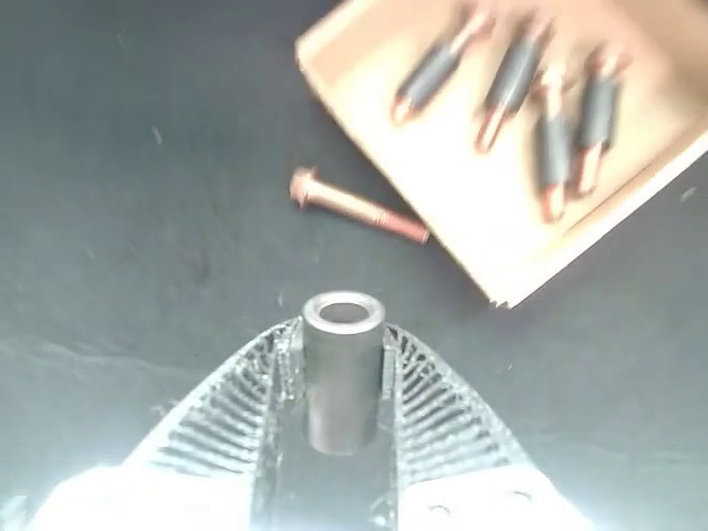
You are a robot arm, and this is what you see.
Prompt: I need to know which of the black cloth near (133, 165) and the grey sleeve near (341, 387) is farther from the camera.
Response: black cloth

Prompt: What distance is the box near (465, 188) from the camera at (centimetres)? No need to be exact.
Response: 26

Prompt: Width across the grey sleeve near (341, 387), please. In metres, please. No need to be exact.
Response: 0.02

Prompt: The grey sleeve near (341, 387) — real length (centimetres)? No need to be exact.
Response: 4

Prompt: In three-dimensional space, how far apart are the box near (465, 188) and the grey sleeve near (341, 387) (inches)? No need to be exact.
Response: 6

